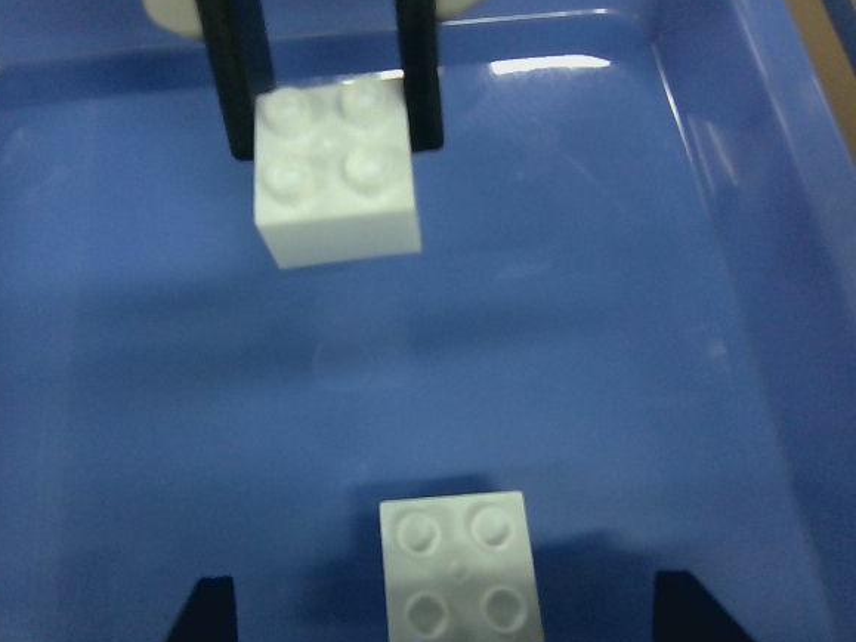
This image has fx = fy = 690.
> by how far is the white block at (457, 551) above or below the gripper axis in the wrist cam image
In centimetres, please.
1.6 cm up.
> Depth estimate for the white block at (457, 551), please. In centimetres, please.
14.4 cm.
